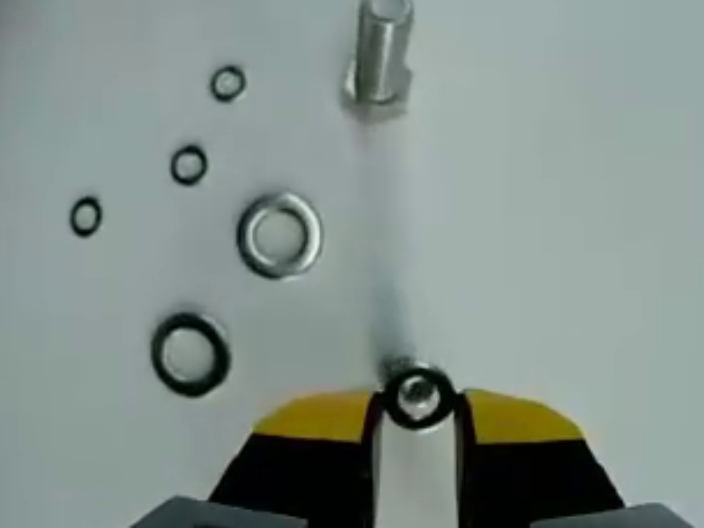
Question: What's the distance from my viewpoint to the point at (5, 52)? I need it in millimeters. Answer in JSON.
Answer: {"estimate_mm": 214}

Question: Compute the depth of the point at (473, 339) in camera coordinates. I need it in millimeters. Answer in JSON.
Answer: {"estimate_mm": 199}

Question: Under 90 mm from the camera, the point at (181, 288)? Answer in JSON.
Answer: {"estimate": false}

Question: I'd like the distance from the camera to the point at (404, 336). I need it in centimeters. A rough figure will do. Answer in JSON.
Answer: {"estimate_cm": 20}

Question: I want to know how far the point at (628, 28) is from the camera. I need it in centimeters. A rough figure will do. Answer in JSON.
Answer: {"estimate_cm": 22}

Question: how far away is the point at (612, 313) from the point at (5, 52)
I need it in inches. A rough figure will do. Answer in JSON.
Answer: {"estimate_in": 14}

